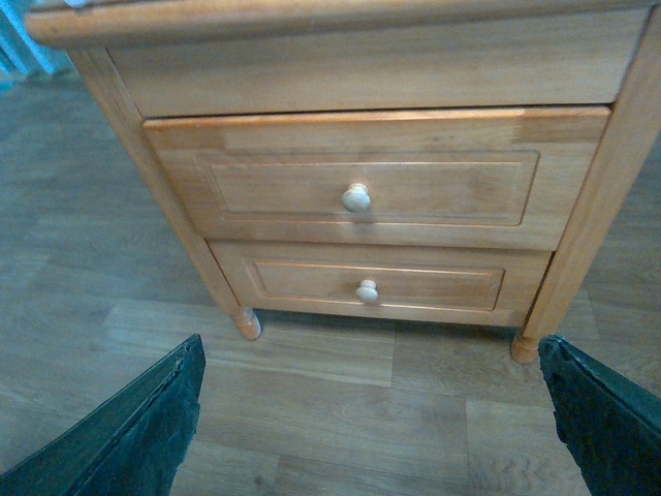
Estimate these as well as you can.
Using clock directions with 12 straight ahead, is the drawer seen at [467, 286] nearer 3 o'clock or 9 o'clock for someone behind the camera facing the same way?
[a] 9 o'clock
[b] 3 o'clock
b

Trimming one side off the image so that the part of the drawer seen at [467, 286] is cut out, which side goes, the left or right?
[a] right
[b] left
a

